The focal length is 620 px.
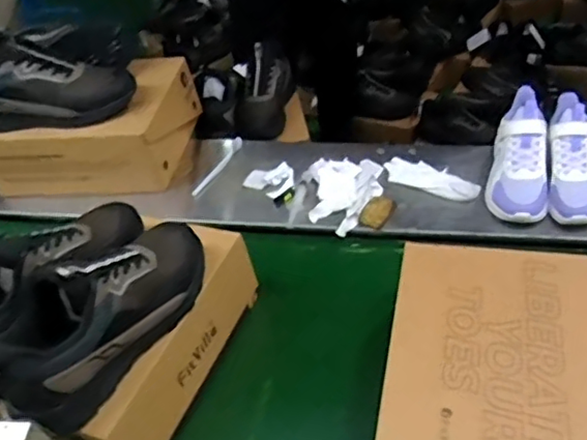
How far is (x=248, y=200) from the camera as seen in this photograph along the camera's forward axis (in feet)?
3.657

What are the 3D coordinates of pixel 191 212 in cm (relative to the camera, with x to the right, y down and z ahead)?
(-18.5, -1.3, 116.9)

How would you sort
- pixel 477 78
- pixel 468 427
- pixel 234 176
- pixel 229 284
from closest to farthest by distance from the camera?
1. pixel 468 427
2. pixel 229 284
3. pixel 234 176
4. pixel 477 78

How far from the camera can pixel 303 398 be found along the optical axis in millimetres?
785

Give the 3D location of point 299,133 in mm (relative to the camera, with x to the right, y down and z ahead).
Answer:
(17, -196, 1408)

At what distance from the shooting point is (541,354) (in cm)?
67.8

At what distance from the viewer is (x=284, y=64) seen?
56.02 inches

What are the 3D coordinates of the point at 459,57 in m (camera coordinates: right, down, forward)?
(0.628, -0.617, 2.307)

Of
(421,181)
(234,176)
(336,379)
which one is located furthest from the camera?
(234,176)

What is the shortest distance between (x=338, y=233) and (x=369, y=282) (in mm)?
153

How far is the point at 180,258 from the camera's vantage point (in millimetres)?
788

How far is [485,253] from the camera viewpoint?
0.786 meters

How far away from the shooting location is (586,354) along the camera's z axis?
67.4cm

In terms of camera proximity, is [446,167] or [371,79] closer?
[446,167]

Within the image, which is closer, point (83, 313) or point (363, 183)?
point (83, 313)

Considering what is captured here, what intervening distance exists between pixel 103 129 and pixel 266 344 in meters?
0.486

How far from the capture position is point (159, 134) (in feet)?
3.719

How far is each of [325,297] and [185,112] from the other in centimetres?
52.3

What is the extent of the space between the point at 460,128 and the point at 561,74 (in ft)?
1.476

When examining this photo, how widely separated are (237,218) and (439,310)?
0.470 metres

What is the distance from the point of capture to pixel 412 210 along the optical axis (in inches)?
40.22

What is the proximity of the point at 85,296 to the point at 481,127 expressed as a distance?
158.9cm

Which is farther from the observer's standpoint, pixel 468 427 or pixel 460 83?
pixel 460 83
